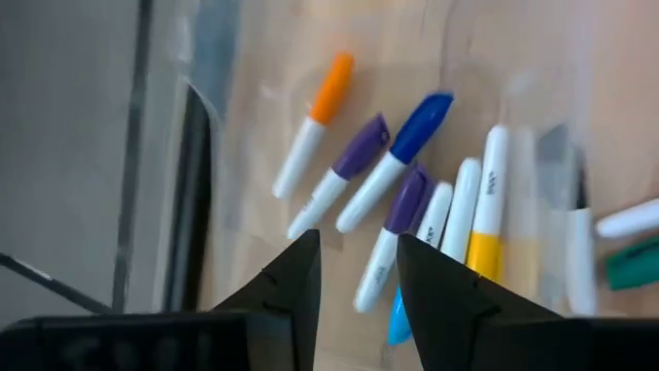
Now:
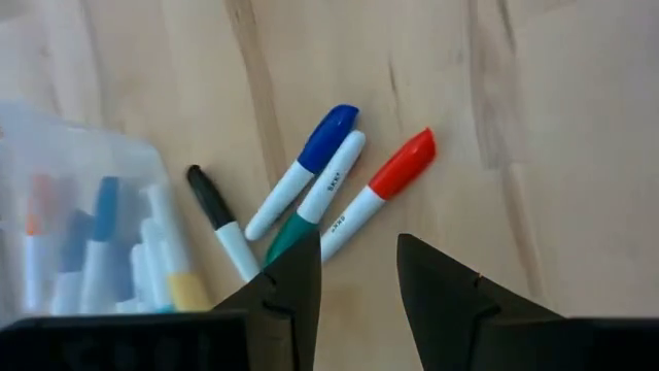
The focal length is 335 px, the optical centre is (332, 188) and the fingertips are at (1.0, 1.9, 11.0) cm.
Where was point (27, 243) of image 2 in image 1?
[304, 127]
